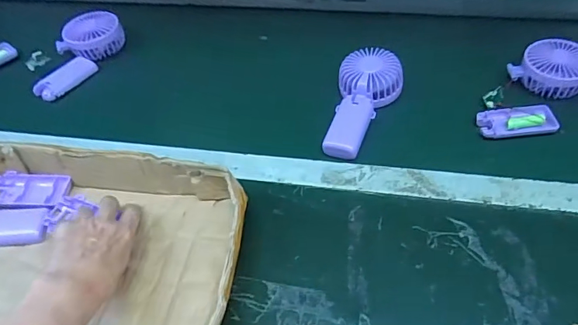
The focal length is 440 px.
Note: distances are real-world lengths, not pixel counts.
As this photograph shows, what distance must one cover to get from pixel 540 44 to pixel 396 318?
0.438 metres

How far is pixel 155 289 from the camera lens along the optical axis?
0.450 metres

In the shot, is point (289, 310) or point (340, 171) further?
point (340, 171)

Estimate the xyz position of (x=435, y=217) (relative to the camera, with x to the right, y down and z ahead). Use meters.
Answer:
(0.163, 0.061, 0.473)

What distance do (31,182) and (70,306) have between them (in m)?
0.272

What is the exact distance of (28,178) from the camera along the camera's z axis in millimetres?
573

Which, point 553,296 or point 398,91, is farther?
point 398,91

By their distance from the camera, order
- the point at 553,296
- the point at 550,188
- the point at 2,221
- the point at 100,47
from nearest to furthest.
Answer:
the point at 553,296
the point at 550,188
the point at 2,221
the point at 100,47

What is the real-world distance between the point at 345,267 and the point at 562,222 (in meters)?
0.243

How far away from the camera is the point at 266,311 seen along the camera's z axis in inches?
16.79

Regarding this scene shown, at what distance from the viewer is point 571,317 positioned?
0.386 metres

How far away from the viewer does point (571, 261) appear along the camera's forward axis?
0.423 metres

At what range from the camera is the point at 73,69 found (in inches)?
29.52

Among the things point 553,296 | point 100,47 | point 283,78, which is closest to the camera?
point 553,296

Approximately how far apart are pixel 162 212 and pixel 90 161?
11.0cm

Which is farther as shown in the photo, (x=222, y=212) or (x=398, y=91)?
(x=398, y=91)

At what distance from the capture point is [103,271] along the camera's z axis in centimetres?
40.1

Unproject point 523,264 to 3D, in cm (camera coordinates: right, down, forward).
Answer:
(23.9, 10.4, 42.5)

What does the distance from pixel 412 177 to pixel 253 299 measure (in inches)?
9.04

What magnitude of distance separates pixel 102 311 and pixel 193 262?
9.7cm

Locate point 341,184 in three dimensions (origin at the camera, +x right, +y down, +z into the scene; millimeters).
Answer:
(64, 26, 522)

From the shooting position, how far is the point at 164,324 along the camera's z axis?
420mm

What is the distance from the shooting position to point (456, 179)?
1.627 ft
